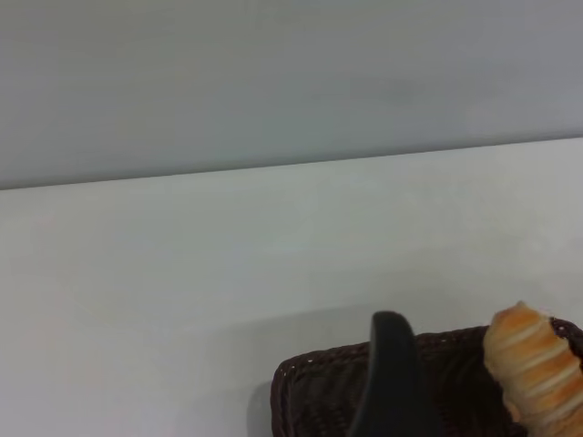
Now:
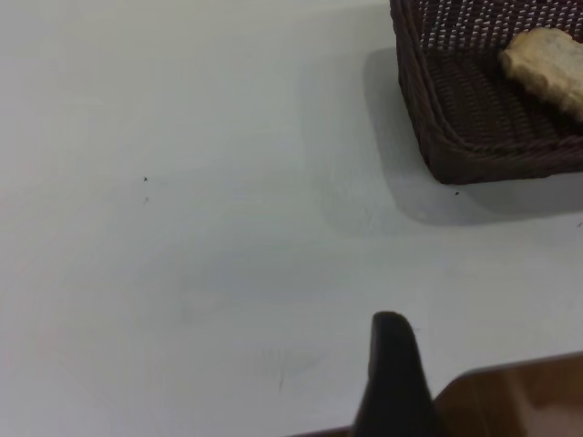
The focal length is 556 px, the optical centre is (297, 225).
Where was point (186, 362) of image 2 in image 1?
out of view
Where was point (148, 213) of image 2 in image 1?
out of view
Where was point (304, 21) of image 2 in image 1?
[185, 345]
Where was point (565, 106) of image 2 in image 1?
out of view
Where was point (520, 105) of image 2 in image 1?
out of view
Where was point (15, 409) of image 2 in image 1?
out of view
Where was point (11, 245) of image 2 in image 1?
out of view
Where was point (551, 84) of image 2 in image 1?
out of view
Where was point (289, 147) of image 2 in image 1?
out of view
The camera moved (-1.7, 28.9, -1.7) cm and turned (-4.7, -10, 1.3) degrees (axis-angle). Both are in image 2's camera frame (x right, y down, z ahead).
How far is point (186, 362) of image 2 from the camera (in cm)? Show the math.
In image 1: out of view, so can't triangulate
Depth by eye: about 41.8 cm
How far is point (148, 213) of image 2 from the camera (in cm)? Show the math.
In image 1: out of view, so can't triangulate
Depth by eye: about 47.7 cm
